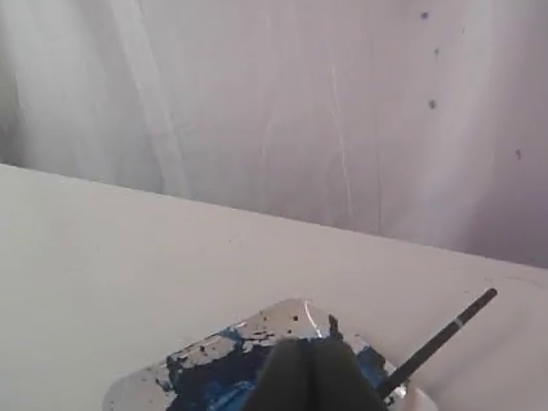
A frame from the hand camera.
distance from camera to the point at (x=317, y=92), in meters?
Approximately 0.867 m
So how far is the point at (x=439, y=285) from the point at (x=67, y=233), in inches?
Approximately 21.0 in
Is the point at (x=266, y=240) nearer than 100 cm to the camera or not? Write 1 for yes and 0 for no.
1
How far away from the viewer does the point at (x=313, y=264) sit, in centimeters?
Approximately 77.2 cm
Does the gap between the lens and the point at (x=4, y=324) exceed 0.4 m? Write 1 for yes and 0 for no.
1
